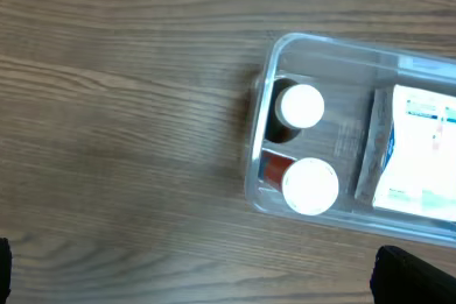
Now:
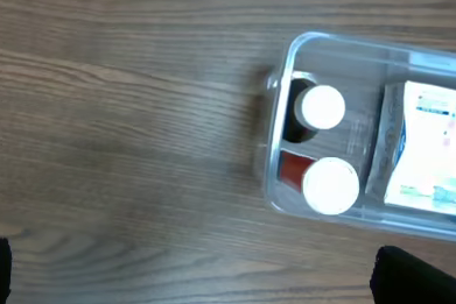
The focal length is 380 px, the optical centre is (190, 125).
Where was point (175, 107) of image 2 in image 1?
[176, 113]
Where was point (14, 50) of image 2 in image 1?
[17, 56]
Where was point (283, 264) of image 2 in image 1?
[284, 271]
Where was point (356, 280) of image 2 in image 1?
[356, 286]
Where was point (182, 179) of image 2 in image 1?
[183, 185]
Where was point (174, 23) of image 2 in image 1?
[175, 30]
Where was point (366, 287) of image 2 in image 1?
[367, 292]
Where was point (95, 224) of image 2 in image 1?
[95, 229]
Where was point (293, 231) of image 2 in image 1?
[293, 237]
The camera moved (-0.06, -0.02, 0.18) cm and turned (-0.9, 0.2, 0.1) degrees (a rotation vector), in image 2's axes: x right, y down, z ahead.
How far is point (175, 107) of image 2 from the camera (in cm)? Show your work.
Same point in image 1: (176, 113)
Lens distortion: small
Corrected for the turn = (176, 113) rotated by (0.9, -0.2, -0.1) degrees = (175, 107)
Disparity in x = 175 - 175 = 0 px, too small to triangulate
Depth by eye ≈ 36.1 cm
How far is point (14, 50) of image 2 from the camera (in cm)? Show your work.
Same point in image 1: (17, 56)
Lens distortion: small
Corrected for the turn = (17, 56) rotated by (0.9, -0.2, -0.1) degrees = (15, 50)
Disparity in x = 15 - 14 = 1 px, too small to triangulate
Depth by eye ≈ 35.4 cm
